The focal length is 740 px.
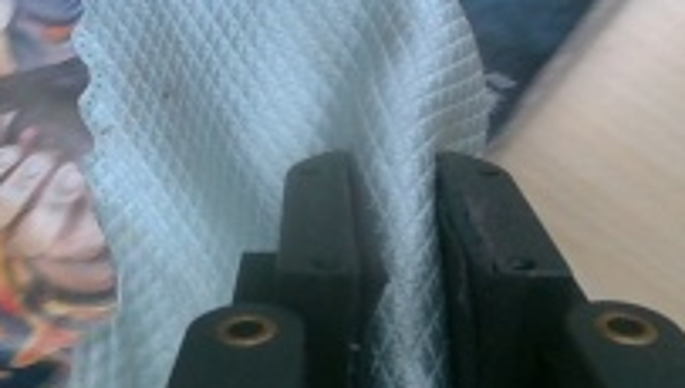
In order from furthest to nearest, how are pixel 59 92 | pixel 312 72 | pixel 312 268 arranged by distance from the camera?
pixel 59 92 → pixel 312 72 → pixel 312 268

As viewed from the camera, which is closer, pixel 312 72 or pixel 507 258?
pixel 507 258

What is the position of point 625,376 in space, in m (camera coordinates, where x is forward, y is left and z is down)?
(0.064, -0.024, 0.016)

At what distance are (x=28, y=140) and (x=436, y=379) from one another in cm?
12.9

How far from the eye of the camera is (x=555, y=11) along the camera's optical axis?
21.7 cm

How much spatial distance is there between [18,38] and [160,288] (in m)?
0.099

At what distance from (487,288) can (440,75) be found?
4.6cm

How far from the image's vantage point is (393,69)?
0.113 m

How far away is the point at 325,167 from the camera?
0.099 metres

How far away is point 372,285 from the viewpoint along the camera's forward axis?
8.9 cm

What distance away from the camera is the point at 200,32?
0.137 m

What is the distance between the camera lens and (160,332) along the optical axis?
0.127 meters

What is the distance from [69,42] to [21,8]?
0.017 m

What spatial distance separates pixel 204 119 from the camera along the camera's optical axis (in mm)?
133

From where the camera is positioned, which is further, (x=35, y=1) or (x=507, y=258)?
(x=35, y=1)

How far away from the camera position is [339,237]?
0.268 feet

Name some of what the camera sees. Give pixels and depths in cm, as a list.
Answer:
- pale waffle-textured cloth [285, 25]: 13.0 cm

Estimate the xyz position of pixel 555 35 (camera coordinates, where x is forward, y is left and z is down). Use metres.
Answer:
(0.212, -0.061, -0.046)
